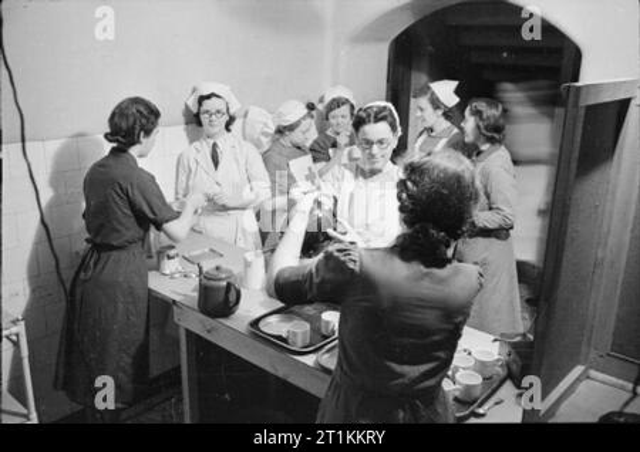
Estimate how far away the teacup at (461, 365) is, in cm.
179.9
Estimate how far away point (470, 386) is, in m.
1.655
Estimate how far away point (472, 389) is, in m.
1.729
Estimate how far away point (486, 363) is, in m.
1.774
